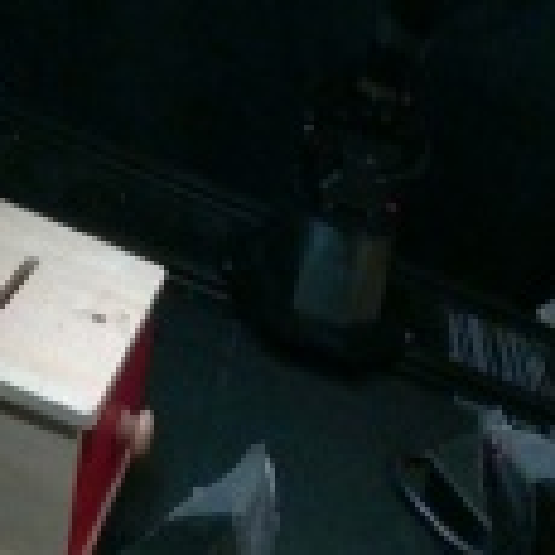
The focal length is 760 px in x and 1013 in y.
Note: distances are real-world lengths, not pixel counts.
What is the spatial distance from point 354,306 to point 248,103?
25.3 cm

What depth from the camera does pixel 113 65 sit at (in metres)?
0.90

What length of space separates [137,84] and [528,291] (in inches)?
19.98

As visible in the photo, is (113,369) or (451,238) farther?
(451,238)

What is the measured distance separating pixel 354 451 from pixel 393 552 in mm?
93

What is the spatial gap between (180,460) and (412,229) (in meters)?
0.45

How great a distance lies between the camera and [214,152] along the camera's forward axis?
3.005 feet

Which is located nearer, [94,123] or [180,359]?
[180,359]

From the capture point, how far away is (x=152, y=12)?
87.7 centimetres

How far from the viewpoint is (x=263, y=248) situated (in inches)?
30.97

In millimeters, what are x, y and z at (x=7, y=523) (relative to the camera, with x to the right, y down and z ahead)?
(-156, 108, 452)

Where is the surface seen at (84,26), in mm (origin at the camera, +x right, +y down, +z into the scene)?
(-212, -208, 890)

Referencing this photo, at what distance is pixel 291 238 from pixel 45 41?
1.164 feet

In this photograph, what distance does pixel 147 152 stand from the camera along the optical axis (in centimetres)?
92.4

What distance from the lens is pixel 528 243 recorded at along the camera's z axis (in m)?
0.91

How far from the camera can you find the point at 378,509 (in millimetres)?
595

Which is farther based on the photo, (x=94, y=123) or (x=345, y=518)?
(x=94, y=123)

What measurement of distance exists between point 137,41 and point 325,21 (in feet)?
0.69

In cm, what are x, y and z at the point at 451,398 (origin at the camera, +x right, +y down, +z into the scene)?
(17.6, 9.2, 75.1)

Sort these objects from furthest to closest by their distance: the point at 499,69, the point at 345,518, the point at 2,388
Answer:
the point at 499,69 → the point at 345,518 → the point at 2,388

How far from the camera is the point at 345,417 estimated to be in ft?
2.21

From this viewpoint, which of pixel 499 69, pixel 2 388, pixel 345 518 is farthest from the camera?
pixel 499 69

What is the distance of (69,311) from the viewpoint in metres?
0.48
